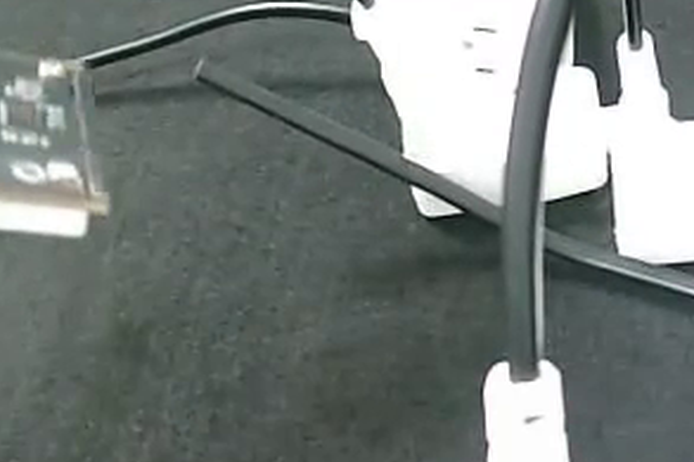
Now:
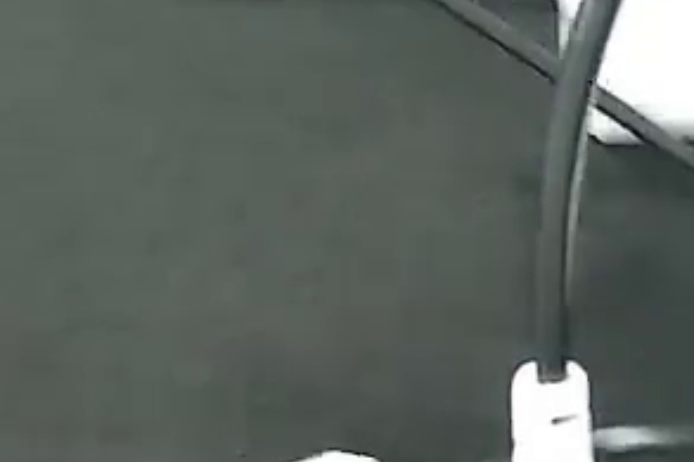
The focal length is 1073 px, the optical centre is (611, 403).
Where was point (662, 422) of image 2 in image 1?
out of view
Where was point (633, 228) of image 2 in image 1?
[489, 311]
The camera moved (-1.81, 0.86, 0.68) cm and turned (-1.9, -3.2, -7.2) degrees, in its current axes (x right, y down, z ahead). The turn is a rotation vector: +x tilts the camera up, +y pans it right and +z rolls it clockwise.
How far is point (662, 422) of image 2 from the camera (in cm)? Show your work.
In image 1: out of view, so can't triangulate
Depth by eye ≈ 24.9 cm
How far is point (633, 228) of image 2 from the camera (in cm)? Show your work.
In image 1: (489, 311)
Lens distortion: small
Without the rotation = (489, 311) rotated by (1.9, 3.2, 7.2) degrees = (564, 265)
Parallax in x = 564 - 633 = -69 px
Pixels from centre = 564 - 611 = -47 px
Depth = (focal length × move right - pixels from centre × move ahead) / parallax = (1073 × (-1.81) - (-47) × 0.68) / (-69) = (-1942.13 - (-31.96)) / (-69) = -1910.17 / (-69) = 27.7 cm
